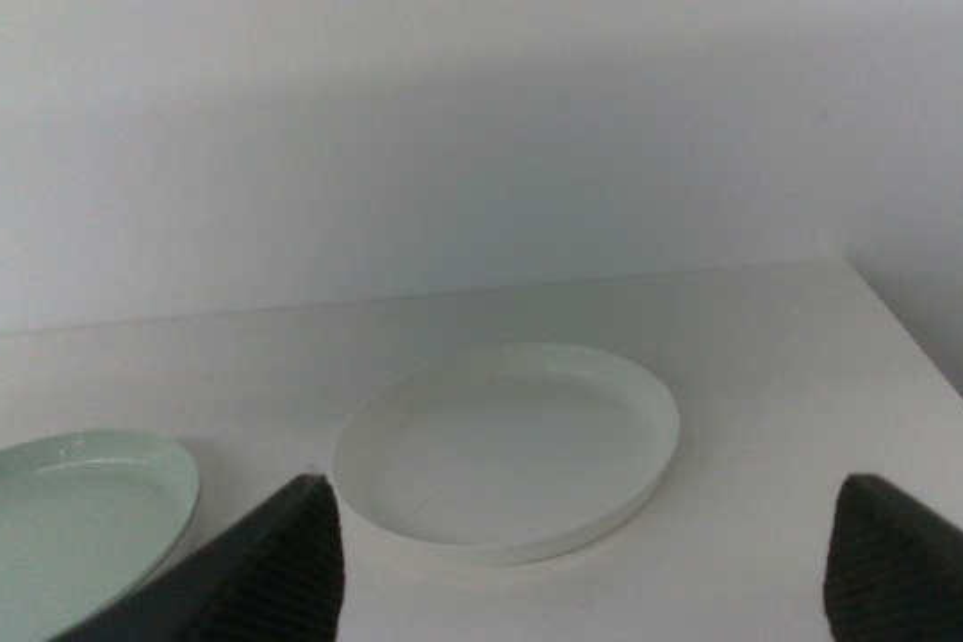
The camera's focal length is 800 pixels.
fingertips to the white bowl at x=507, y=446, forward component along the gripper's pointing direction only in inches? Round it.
12 inches along the approach axis.
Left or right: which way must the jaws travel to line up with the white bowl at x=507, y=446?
Confirmed: left.
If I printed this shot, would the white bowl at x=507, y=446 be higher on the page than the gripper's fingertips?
Yes.
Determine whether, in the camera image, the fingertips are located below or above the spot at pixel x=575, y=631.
The fingertips appear above the spot at pixel x=575, y=631 in the camera image.
